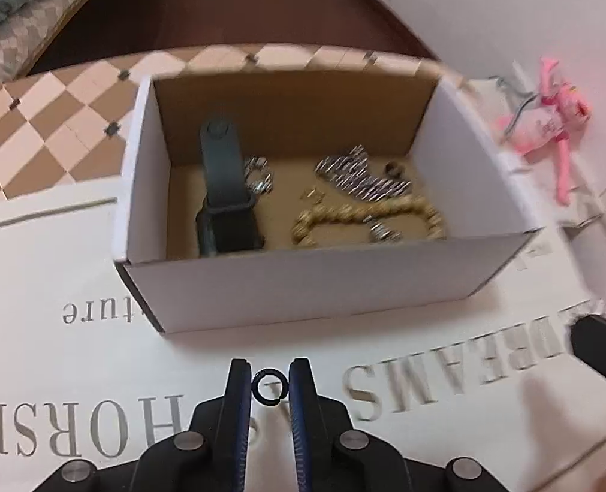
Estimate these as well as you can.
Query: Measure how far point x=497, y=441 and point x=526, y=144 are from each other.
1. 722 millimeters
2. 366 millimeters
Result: 1
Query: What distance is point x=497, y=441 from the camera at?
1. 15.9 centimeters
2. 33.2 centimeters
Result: 1
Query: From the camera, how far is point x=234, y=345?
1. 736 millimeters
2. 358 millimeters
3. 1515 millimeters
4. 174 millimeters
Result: 4
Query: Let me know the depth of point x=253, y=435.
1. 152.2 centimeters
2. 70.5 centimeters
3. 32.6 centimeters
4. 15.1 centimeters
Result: 4
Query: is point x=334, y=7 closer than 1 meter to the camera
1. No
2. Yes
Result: 1
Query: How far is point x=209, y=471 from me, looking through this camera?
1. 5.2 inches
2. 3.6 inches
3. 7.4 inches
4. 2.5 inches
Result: 4
